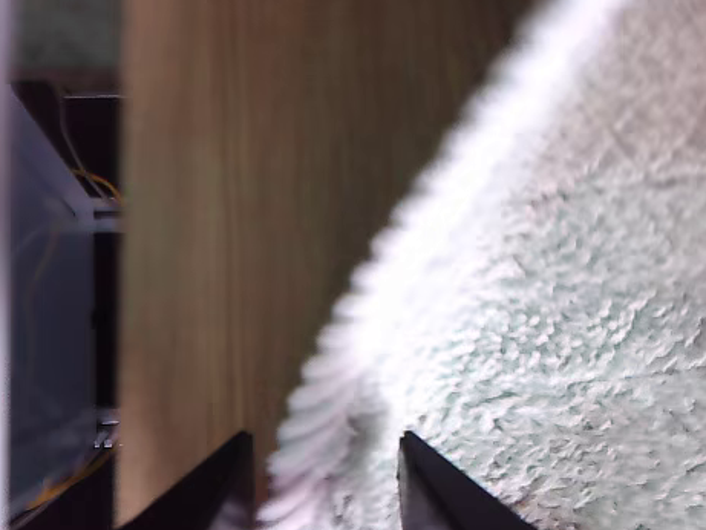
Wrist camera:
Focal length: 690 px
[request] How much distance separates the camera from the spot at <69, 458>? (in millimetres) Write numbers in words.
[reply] six hundred fifty-six millimetres
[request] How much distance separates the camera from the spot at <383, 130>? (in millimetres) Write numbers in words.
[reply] one hundred sixty-five millimetres
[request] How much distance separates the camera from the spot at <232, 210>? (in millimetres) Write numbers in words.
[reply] one hundred fifty-nine millimetres
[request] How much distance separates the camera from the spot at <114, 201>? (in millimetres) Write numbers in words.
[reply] seven hundred thirty-one millimetres
